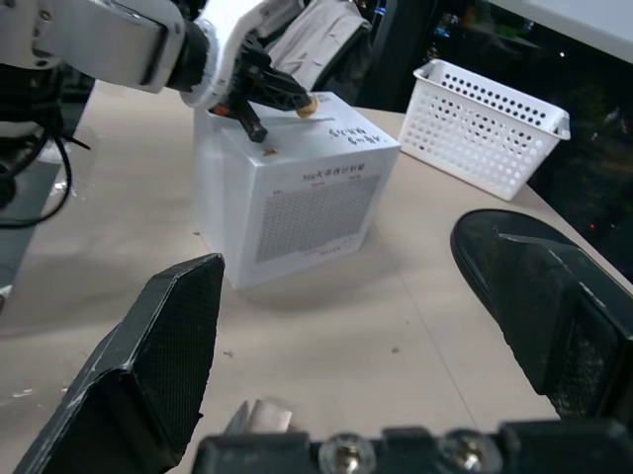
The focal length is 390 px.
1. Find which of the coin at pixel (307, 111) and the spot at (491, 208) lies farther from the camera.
The spot at (491, 208) is the farther one.
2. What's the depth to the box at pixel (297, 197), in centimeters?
It's 33.3cm away.
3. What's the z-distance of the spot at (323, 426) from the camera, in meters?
0.299m, roughly.
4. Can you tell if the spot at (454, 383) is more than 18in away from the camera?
no
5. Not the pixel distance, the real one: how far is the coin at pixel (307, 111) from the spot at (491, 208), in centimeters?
Straight line: 41.0cm.
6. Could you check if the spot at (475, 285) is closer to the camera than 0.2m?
no
